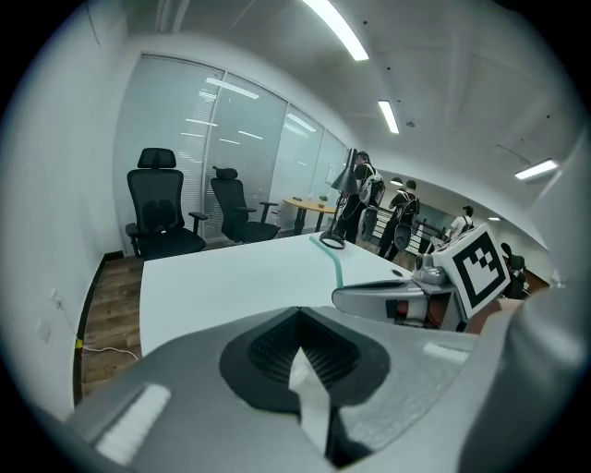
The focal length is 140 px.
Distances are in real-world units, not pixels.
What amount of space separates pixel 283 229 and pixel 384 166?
3361 millimetres

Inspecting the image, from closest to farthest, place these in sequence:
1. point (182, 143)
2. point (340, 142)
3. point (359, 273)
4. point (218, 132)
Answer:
point (359, 273), point (182, 143), point (218, 132), point (340, 142)

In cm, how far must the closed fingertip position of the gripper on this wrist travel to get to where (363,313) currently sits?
7.1

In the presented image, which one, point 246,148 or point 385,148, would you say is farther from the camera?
point 385,148

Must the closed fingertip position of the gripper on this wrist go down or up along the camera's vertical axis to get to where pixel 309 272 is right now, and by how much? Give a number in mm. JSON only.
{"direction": "down", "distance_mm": 60}

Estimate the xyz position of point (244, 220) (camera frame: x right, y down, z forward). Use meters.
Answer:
(-0.643, -0.214, 1.662)

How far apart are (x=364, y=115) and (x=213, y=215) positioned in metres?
3.927

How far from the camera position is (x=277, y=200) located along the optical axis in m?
2.391

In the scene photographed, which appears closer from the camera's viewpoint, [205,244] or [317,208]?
[205,244]

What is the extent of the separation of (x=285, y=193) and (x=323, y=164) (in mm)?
1205

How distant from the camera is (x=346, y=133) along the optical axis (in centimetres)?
293.3

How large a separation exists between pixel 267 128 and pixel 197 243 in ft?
6.051

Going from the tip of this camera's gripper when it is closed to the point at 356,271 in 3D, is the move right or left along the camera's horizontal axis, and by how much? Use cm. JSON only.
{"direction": "right", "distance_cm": 22.4}

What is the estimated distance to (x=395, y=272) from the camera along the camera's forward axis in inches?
21.09

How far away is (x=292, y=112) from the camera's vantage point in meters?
1.830

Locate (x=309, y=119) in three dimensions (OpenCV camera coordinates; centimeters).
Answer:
(25.3, -217.4, 211.0)

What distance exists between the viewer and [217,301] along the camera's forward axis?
0.256m

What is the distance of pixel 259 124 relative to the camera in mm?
1614

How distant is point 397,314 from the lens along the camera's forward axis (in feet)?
0.346

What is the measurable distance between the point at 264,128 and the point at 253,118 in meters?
0.219

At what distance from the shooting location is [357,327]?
0.225ft

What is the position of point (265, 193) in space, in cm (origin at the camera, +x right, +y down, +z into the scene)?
(-49.8, -71.9, 218.6)

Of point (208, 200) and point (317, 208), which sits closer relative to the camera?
point (208, 200)

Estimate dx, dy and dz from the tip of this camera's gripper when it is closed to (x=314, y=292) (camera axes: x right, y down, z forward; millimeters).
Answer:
(41, 94, 247)

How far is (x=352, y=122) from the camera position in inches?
113.80

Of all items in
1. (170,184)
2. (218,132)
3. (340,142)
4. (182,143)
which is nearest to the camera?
(170,184)

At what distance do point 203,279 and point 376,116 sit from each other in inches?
164.87
